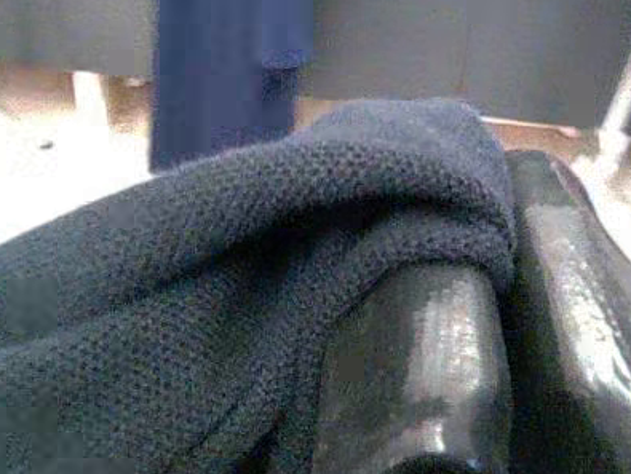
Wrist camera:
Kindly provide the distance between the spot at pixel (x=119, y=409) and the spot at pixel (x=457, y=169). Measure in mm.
42 mm.

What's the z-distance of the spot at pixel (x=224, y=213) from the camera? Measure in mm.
65 mm.

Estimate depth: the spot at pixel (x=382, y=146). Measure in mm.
66 mm.

